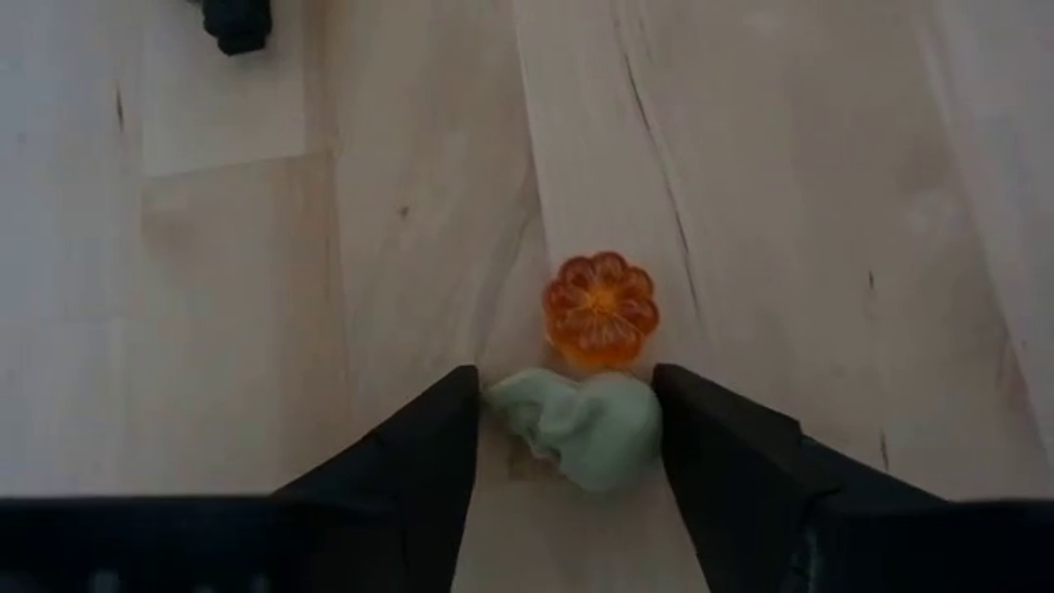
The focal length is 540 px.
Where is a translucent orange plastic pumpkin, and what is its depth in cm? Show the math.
Position in the image: (601, 312)
Endpoints: (601, 252), (601, 366)
Size in pixels = 366 − 252 = 114 px
Actual size ≈ 2.3 cm
Depth = focal length × actual size / size in pixels = 540 × 2.3 / 114 = 10.9 cm
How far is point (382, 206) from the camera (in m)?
0.12
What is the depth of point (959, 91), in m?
0.12
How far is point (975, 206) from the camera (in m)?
0.11
